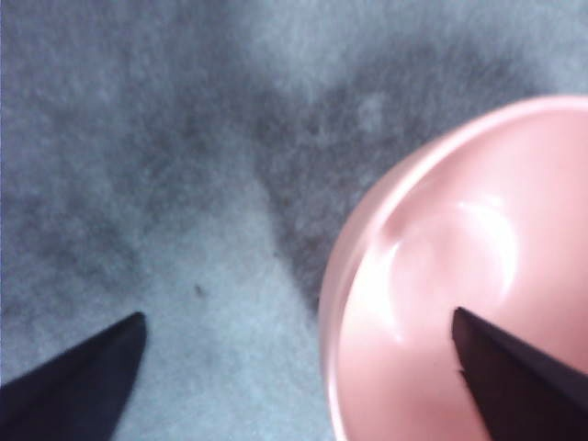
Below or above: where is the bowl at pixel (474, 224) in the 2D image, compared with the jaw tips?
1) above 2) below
1

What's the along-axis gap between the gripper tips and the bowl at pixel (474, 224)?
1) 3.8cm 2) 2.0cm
1

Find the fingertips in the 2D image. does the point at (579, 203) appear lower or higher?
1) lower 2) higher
2

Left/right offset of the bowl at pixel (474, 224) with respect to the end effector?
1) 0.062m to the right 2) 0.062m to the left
1

